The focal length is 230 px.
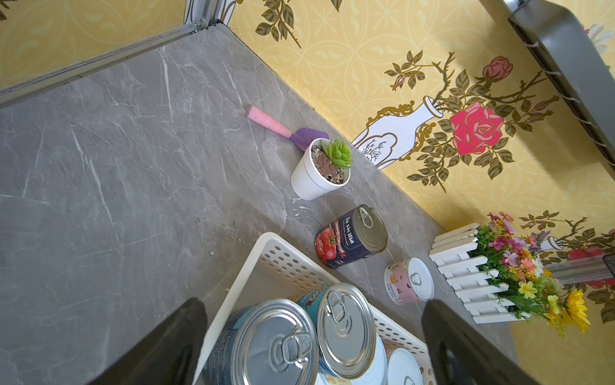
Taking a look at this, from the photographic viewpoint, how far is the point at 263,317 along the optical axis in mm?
216

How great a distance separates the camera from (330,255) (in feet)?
1.289

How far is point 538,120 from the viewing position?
482mm

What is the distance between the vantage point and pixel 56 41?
31.4cm

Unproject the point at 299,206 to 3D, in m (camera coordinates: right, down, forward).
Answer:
(-0.014, 0.024, 0.441)

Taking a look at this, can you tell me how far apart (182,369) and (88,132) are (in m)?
0.340

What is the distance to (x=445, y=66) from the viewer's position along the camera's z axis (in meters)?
0.471

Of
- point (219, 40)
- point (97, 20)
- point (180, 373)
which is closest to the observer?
point (180, 373)

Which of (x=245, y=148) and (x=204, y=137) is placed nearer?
(x=204, y=137)

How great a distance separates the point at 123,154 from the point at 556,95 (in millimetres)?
769

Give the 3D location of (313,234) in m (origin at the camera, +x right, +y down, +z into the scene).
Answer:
(0.012, 0.072, 0.432)

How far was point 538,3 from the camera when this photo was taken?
325 millimetres

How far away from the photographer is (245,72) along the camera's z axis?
1.671ft

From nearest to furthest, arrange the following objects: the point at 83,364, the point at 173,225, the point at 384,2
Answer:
the point at 83,364, the point at 173,225, the point at 384,2

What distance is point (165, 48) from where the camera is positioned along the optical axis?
0.413 metres

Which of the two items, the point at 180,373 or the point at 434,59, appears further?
the point at 434,59

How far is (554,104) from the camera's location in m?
0.455

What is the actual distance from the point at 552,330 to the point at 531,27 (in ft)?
2.567

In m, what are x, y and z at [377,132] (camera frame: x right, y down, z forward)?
(0.193, -0.153, 0.618)

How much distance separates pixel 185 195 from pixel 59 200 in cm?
12.3

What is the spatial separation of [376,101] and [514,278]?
487 millimetres

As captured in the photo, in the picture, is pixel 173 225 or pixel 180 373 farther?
pixel 173 225

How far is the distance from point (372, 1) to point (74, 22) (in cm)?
49.0
